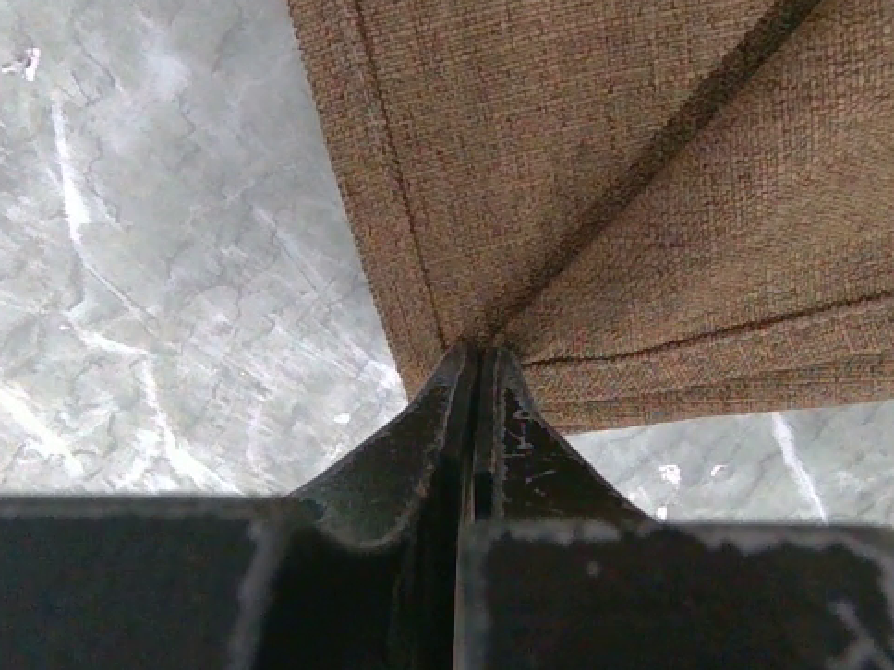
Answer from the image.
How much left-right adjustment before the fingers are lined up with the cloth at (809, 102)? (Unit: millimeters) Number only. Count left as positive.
-49
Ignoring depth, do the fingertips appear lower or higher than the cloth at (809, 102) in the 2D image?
lower
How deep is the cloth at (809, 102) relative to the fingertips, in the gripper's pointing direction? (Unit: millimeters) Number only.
13
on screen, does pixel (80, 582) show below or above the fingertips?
below
